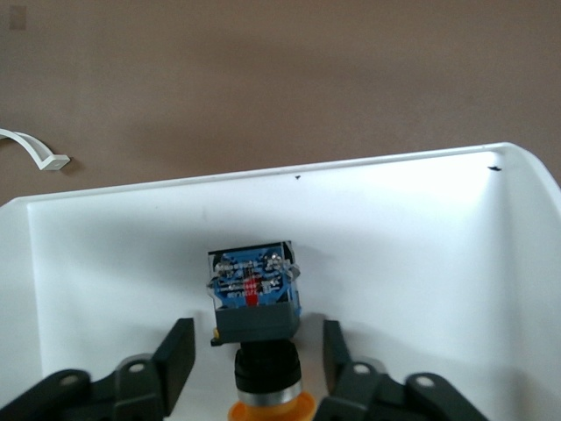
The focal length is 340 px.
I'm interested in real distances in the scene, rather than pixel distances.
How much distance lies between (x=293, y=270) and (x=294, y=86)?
0.906 ft

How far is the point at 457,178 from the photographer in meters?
0.157

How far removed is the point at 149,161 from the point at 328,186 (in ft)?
1.002

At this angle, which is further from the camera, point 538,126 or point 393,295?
point 538,126

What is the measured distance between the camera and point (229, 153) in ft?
1.277

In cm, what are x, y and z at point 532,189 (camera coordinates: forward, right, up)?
(13.9, 10.3, 0.9)

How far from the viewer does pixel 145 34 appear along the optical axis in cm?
40.1

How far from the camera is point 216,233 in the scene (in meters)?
0.173

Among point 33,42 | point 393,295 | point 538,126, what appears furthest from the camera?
point 33,42

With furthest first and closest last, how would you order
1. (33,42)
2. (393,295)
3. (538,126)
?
(33,42), (538,126), (393,295)

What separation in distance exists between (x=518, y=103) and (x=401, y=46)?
13.2cm

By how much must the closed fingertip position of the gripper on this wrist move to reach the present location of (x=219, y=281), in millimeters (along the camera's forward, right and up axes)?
(-15, -17, 29)

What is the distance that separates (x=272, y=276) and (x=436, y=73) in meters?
0.315

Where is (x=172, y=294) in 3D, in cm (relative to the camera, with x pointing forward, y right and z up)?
(18.2, -5.9, -4.4)

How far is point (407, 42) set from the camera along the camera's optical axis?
355 mm

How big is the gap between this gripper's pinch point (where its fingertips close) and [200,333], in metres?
0.035

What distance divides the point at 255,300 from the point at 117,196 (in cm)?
9.8

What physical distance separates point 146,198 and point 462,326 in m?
0.169

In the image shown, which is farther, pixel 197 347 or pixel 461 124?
pixel 461 124

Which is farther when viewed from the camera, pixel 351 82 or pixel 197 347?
pixel 351 82

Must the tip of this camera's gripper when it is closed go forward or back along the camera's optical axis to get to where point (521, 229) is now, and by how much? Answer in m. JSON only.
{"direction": "back", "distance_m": 0.018}

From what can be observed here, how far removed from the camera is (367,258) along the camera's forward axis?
165mm

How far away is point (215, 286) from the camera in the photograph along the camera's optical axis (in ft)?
0.487

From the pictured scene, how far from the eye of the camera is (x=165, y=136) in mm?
401

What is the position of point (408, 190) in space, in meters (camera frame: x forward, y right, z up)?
(0.160, 0.060, 0.010)

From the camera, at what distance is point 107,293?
0.629 ft

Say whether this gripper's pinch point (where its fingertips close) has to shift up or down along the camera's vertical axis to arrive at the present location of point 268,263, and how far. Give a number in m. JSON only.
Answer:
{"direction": "up", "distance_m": 0.037}
